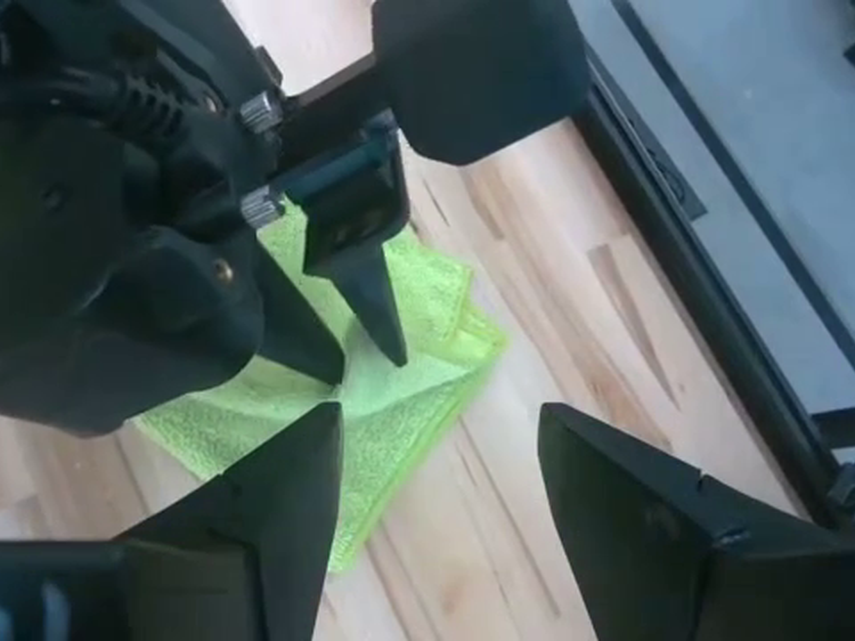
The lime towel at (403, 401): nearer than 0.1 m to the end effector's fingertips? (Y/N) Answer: N
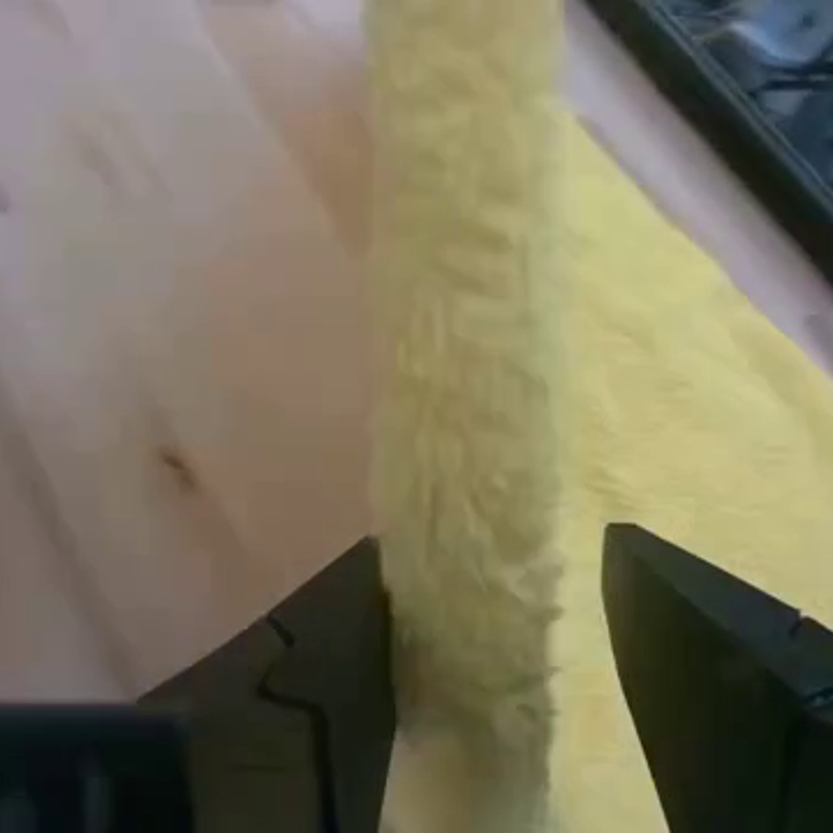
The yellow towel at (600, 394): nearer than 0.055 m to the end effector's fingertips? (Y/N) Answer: N
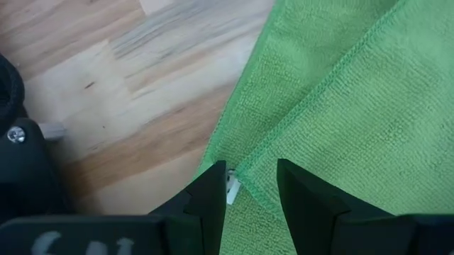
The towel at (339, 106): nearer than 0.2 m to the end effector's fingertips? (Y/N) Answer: Y
